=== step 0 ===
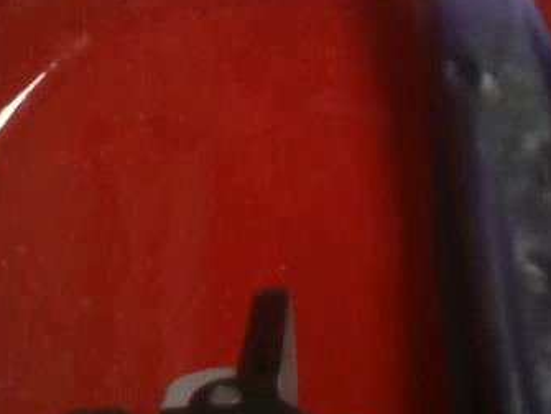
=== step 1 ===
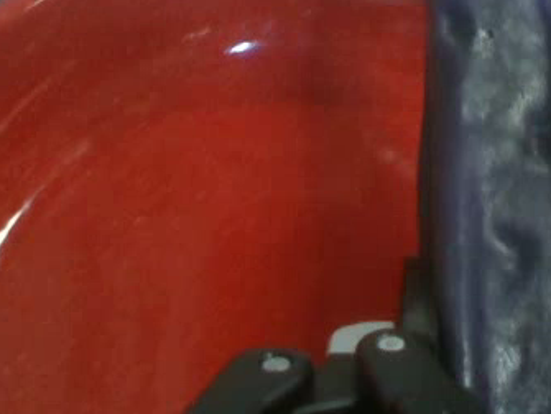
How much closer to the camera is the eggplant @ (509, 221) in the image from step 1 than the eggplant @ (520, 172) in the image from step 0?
49 mm
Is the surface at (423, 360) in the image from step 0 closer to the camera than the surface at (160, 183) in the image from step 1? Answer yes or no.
yes
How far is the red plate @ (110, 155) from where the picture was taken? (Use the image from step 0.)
about 245 mm
